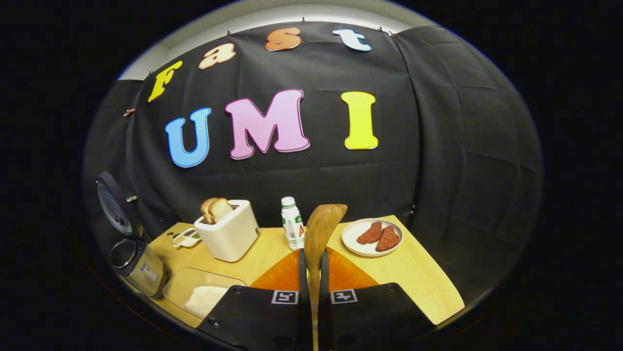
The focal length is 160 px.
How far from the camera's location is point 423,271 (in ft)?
0.85

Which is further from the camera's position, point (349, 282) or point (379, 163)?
point (379, 163)

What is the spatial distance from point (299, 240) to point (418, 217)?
70.8cm

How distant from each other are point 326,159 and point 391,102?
482 mm

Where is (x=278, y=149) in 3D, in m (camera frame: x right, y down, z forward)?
(-0.138, -0.142, 0.637)

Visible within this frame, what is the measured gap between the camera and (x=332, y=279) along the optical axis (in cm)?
8.0

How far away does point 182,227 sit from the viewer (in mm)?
585

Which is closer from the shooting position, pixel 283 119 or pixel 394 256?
pixel 394 256

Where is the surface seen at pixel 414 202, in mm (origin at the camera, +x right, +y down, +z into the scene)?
(598, 151, 753)

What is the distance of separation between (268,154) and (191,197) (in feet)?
1.67

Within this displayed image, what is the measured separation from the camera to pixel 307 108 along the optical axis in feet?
1.99

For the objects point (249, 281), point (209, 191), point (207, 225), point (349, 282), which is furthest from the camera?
point (209, 191)

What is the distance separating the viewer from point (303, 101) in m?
0.60

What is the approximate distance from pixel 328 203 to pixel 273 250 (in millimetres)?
347

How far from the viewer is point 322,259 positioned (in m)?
0.11

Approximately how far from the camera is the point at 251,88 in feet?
1.84

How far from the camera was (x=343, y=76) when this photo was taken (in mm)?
580

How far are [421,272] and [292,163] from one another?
647 mm

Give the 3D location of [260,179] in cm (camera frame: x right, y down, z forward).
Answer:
(-22.3, 0.0, 65.9)

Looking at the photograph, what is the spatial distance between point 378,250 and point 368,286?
0.39 meters

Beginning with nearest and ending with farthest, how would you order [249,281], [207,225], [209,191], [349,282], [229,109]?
[349,282] → [249,281] → [207,225] → [229,109] → [209,191]

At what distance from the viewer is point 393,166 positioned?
69.4cm
